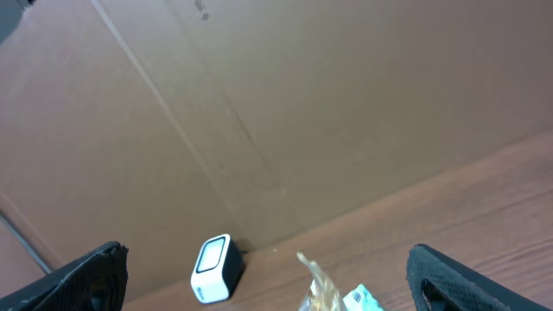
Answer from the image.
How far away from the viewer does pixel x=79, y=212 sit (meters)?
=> 0.811m
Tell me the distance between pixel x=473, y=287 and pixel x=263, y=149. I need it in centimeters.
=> 57.8cm
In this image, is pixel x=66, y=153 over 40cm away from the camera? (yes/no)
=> Yes
